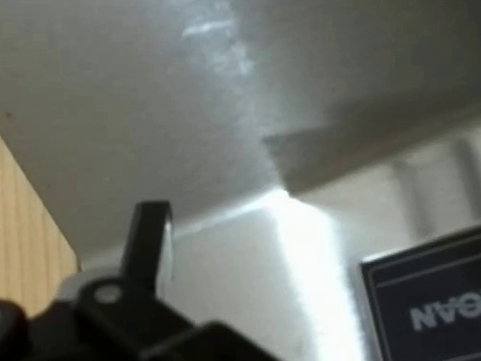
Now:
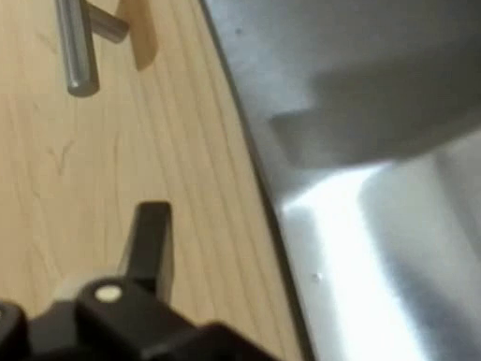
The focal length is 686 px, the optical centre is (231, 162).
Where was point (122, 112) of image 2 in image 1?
out of view
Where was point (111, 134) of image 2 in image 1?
out of view
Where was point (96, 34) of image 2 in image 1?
out of view
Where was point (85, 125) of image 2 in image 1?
out of view
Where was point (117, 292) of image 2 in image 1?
on the gripper
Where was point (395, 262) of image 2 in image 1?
hidden
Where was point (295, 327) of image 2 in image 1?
out of view
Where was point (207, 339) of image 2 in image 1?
on the gripper
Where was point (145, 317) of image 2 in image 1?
on the gripper
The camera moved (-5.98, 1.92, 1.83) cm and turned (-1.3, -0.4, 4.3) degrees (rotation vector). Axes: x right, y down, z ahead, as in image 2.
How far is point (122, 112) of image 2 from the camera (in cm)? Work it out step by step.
In image 1: out of view, so can't triangulate
Depth by eye: about 26.8 cm
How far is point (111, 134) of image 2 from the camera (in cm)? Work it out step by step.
In image 1: out of view, so can't triangulate
Depth by eye: about 26.9 cm
